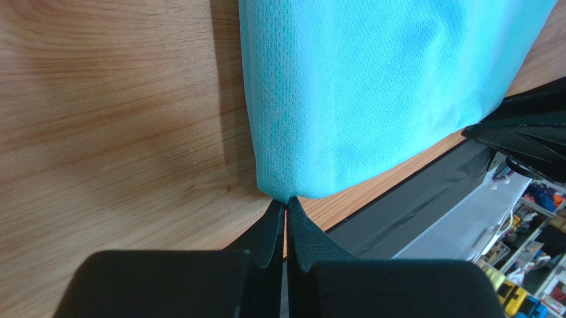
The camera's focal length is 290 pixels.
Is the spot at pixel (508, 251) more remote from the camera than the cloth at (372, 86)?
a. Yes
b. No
a.

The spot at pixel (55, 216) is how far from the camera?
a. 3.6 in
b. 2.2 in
a.

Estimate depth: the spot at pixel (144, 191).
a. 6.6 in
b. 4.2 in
b.

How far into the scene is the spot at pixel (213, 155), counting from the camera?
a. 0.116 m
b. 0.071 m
a.

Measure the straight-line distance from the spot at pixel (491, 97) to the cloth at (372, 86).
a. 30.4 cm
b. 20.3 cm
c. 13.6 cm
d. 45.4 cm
c.

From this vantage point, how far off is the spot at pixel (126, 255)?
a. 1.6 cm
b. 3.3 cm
b.

